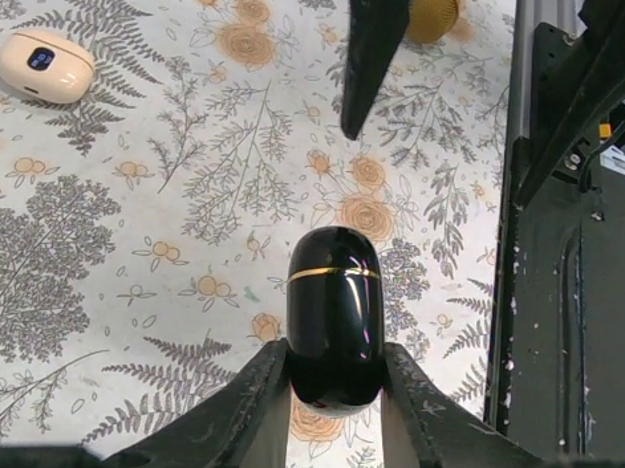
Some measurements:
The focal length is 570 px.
- Measure the glossy black charging case seen at [335, 308] for me, longest side.
[a] 0.025 meters [b] 0.042 meters
- [b] 0.042 meters
- What does the glossy black charging case seen at [335, 308] measure across?
[a] 0.036 meters [b] 0.021 meters
- [b] 0.021 meters
- How far is the glossy black charging case seen at [335, 308] from me, looking through this camera?
[a] 0.185 meters [b] 0.122 meters
- [b] 0.122 meters
- How far are the glossy black charging case seen at [335, 308] and the cream case seen at [43, 65] from each other?
[a] 1.583 meters [b] 0.326 meters [c] 0.935 meters [d] 0.552 meters
- [b] 0.326 meters
